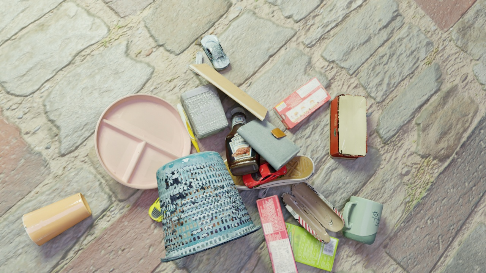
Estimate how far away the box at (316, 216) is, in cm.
87.3
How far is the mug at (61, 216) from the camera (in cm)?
78.7
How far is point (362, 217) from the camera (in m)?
0.84
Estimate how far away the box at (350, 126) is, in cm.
93.7
